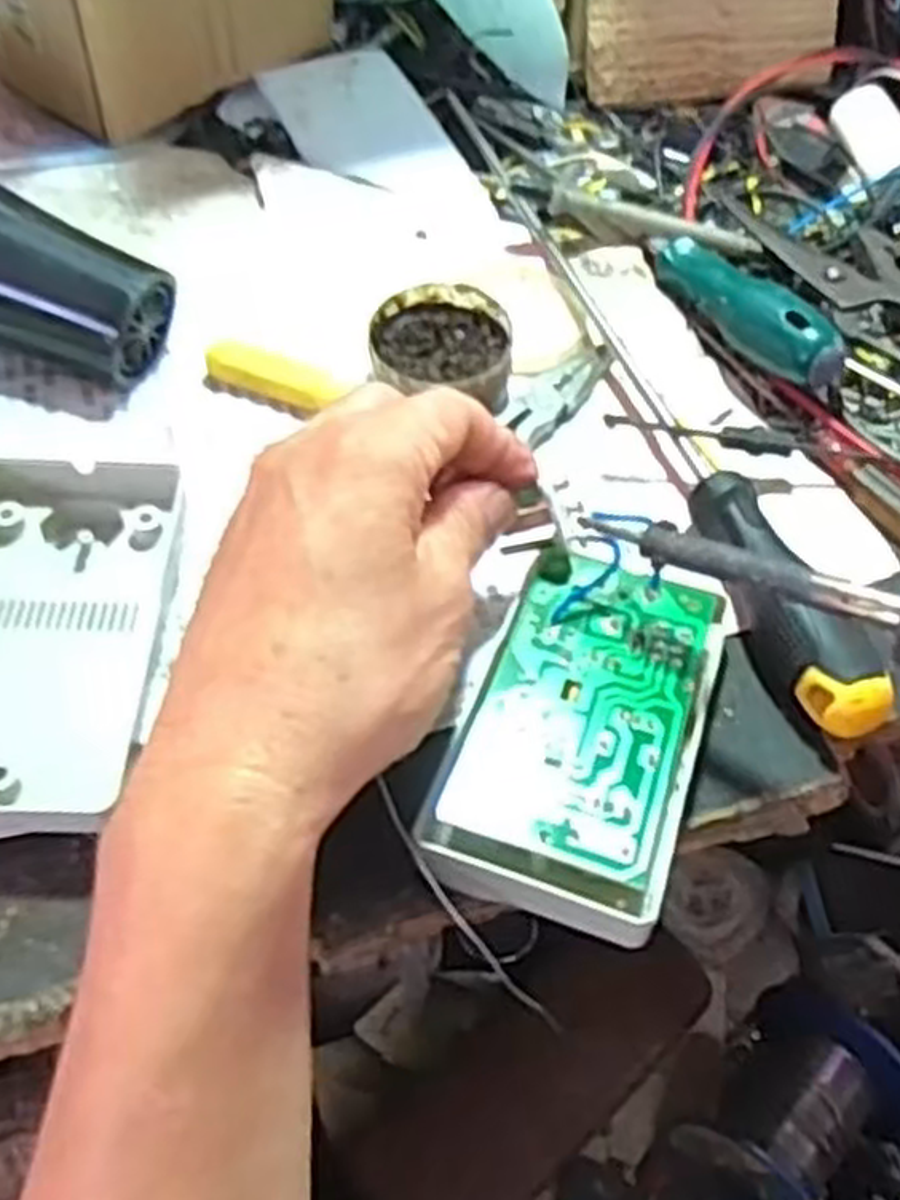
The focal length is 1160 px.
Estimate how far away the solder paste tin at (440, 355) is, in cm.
44.2
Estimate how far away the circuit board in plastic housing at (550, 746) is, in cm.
32.4
